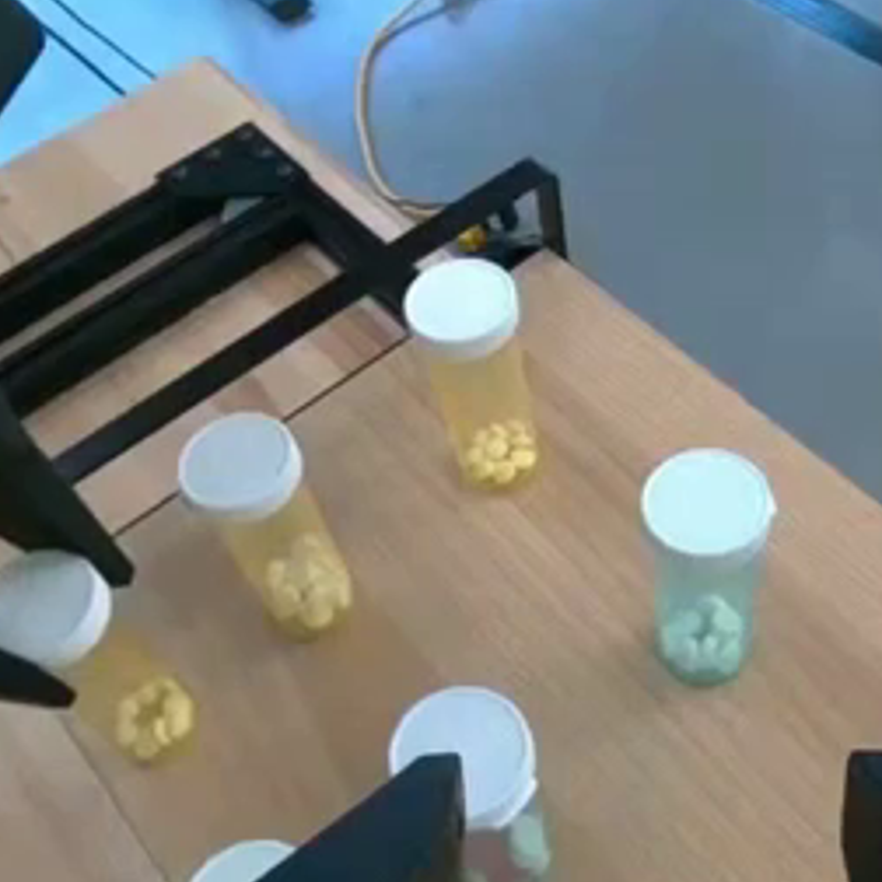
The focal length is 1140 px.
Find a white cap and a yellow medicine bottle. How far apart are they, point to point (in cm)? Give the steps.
White cap: at (460, 722), depth ≈ 21.1 cm
Yellow medicine bottle: at (460, 302), depth ≈ 26.5 cm
Offset across the image ≈ 9.2 cm
Depth offset = 26.5 - 21.1 = 5.4 cm
Distance = √(offset across the image² + depth offset²) = √(9.2² + 5.4²) = 10.7 cm
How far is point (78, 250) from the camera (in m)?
0.572
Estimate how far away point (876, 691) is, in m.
0.271
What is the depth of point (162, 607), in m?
0.301
